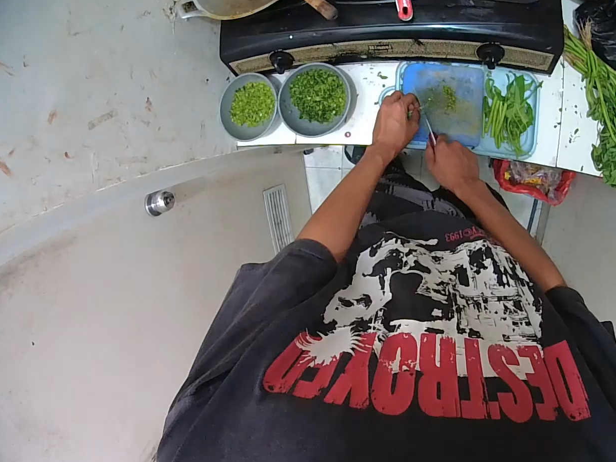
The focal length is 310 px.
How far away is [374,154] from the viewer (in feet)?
1.686

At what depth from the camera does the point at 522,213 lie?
1249mm

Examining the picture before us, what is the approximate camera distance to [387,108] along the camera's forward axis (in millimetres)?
515

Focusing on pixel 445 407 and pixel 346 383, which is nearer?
pixel 445 407

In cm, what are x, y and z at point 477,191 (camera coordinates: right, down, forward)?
(28.1, -7.2, 46.3)

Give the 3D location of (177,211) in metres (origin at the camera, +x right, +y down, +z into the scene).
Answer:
(-0.371, -0.059, 0.817)

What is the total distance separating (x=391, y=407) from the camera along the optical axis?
182mm

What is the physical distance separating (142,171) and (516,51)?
0.730 m

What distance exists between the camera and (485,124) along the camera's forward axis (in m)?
0.535

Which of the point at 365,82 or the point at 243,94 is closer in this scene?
the point at 365,82

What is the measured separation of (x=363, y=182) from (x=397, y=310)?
25.4 centimetres

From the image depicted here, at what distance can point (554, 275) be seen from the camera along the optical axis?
315 millimetres

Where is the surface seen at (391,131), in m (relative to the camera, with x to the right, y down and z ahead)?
(0.142, -0.181, 0.517)

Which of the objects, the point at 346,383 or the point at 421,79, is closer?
the point at 346,383

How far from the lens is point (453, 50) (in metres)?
0.466

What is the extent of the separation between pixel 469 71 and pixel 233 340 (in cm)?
62.4

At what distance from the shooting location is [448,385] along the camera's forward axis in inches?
7.51

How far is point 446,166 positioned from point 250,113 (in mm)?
476

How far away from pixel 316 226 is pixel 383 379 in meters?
0.247

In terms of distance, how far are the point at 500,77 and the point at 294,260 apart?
555 millimetres

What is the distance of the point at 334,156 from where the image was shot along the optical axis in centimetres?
151.4
